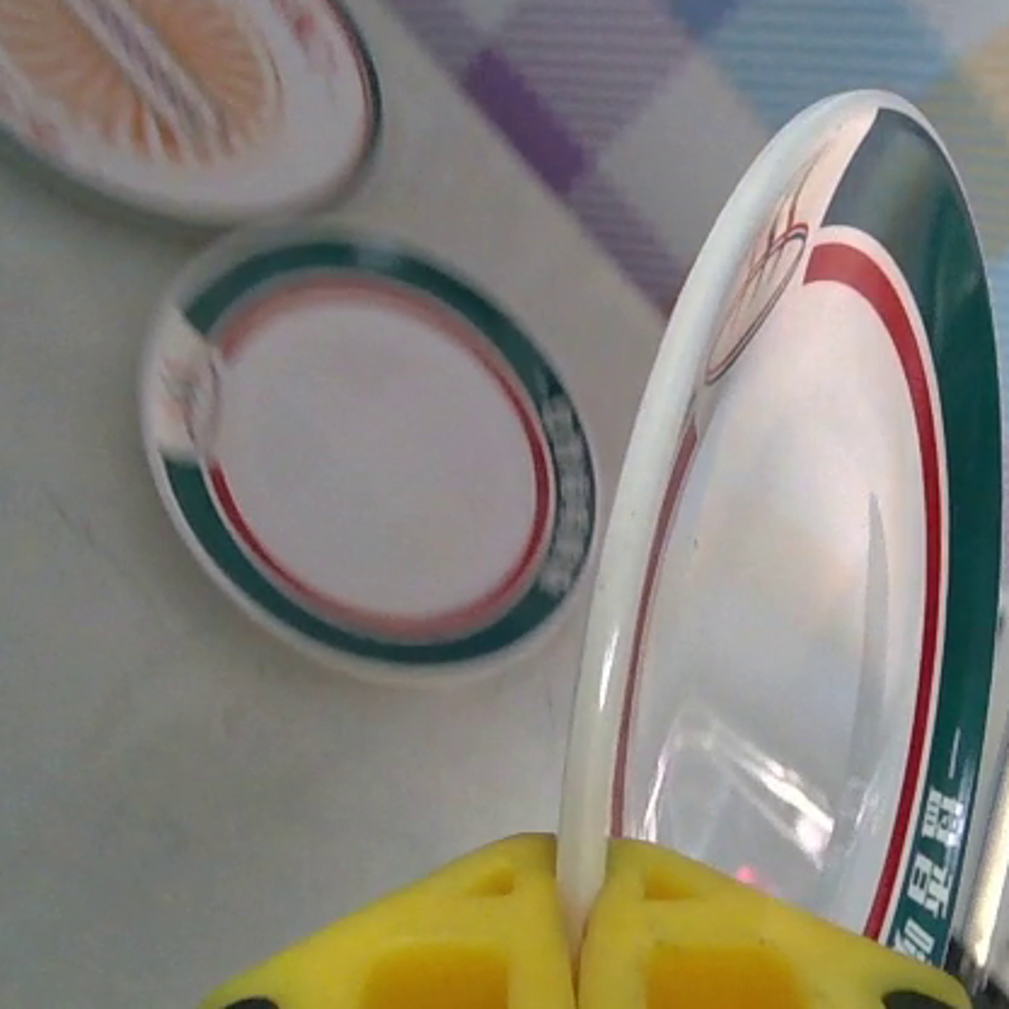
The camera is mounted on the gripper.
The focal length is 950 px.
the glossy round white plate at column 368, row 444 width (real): 0.175 m
